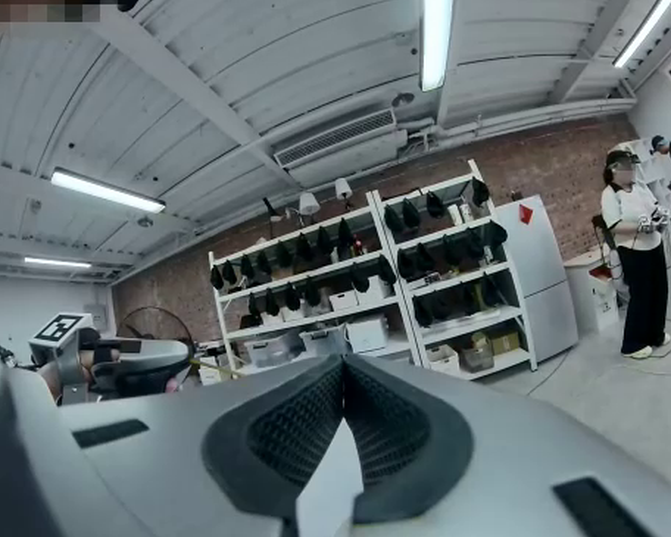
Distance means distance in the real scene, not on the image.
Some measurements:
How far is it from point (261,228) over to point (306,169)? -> 4.3 feet
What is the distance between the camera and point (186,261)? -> 13.0 feet
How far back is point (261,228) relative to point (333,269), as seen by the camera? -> 3.9 feet
